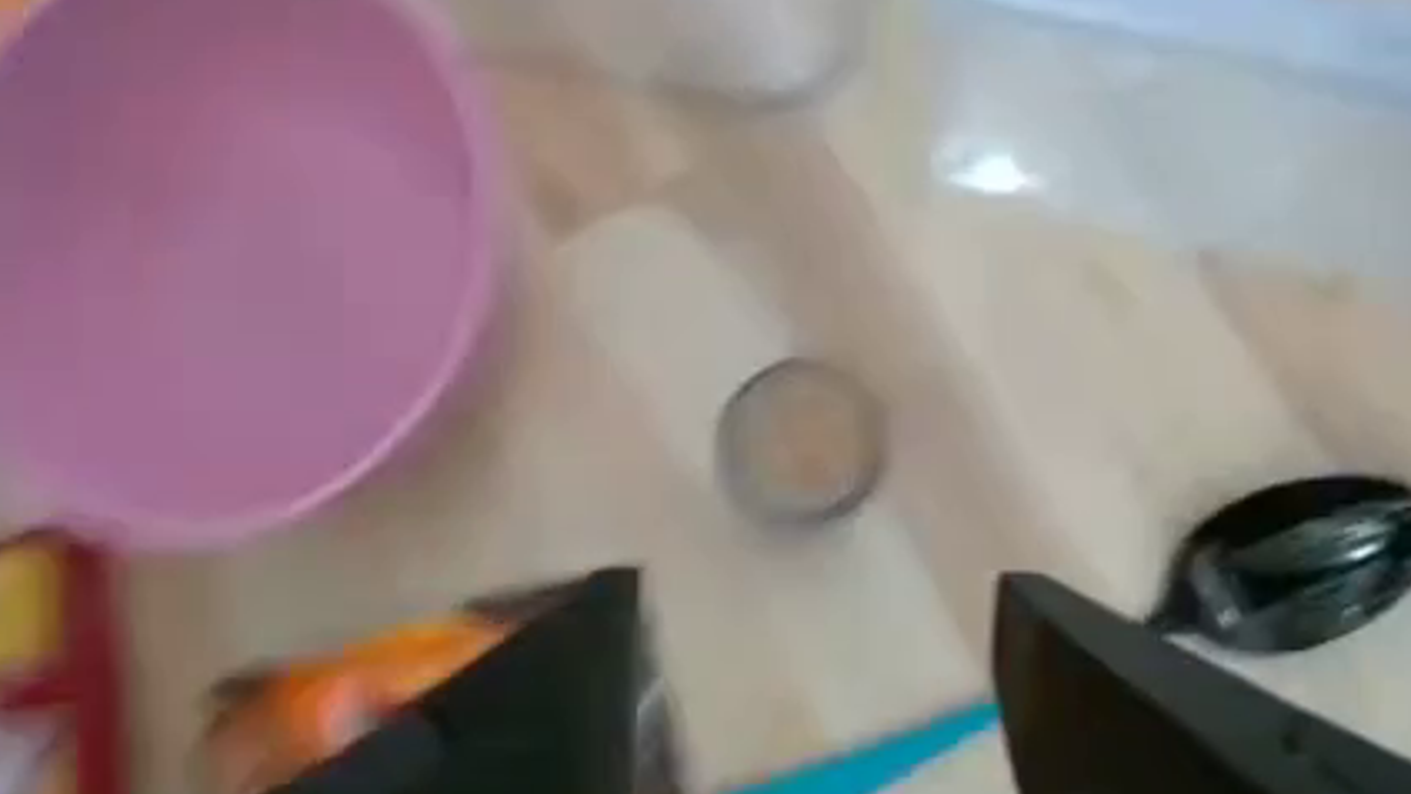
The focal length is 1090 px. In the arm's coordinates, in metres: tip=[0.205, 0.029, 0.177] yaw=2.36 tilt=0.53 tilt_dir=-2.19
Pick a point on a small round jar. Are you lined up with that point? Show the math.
Small round jar: at (798, 442)
Going straight down, the gripper lands at: (827, 612)
Error right in the image ≈ -0.008 m
Error up in the image ≈ 0.047 m
Image right, in the arm's axes = (cos(yaw), sin(yaw)) = (cos(2.36), sin(2.36)) = (-0.710, 0.704)
Image up, in the arm's axes = (-sin(yaw), cos(yaw)) = (-0.704, -0.710)
Move = error right × image right + error up × image up = -0.008 × (-0.710, 0.704) + 0.047 × (-0.704, -0.710) = (-0.027, -0.039) m
Target = tip + move = (0.205, 0.029) + (-0.027, -0.039) = (0.178, -0.010) m
Length of the move = √((-0.027)² + (-0.039)²) = 0.047 m
Lined up (within 0.02 m)? 0.047 ≥ 0.02, so no
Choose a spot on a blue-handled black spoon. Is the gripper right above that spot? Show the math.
Blue-handled black spoon: at (1305, 558)
Going straight down, the gripper lands at: (827, 612)
Error right in the image ≈ 0.122 m
Error up in the image ≈ 0.013 m
Image right, in the arm's axes = (cos(yaw), sin(yaw)) = (cos(2.36), sin(2.36)) = (-0.710, 0.704)
Image up, in the arm's axes = (-sin(yaw), cos(yaw)) = (-0.704, -0.710)
Move = error right × image right + error up × image up = 0.122 × (-0.710, 0.704) + 0.013 × (-0.704, -0.710) = (-0.096, 0.077) m
Target = tip + move = (0.205, 0.029) + (-0.096, 0.077) = (0.109, 0.106) m
Length of the move = √((-0.096)² + 0.077²) = 0.123 m
Lined up (within 0.02 m)? 0.123 ≥ 0.02, so no
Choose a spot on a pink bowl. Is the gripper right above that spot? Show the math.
Pink bowl: at (198, 221)
Going straight down, the gripper lands at: (827, 612)
Error right in the image ≈ -0.182 m
Error up in the image ≈ 0.112 m
Image right, in the arm's axes = (cos(yaw), sin(yaw)) = (cos(2.36), sin(2.36)) = (-0.710, 0.704)
Image up, in the arm's axes = (-sin(yaw), cos(yaw)) = (-0.704, -0.710)
Move = error right × image right + error up × image up = -0.182 × (-0.710, 0.704) + 0.112 × (-0.704, -0.710) = (0.050, -0.208) m
Target = tip + move = (0.205, 0.029) + (0.050, -0.208) = (0.255, -0.179) m
Length of the move = √(0.050² + (-0.208)²) = 0.214 m
Lined up (within 0.02 m)? 0.214 ≥ 0.02, so no
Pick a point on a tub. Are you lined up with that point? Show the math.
Tub: at (1385, 71)
Going straight down, the gripper lands at: (827, 612)
Error right in the image ≈ 0.160 m
Error up in the image ≈ 0.150 m
Image right, in the arm's axes = (cos(yaw), sin(yaw)) = (cos(2.36), sin(2.36)) = (-0.710, 0.704)
Image up, in the arm's axes = (-sin(yaw), cos(yaw)) = (-0.704, -0.710)
Move = error right × image right + error up × image up = 0.160 × (-0.710, 0.704) + 0.150 × (-0.704, -0.710) = (-0.219, 0.006) m
Target = tip + move = (0.205, 0.029) + (-0.219, 0.006) = (-0.014, 0.035) m
Length of the move = √((-0.219)² + 0.006²) = 0.219 m
Lined up (within 0.02 m)? 0.219 ≥ 0.02, so no
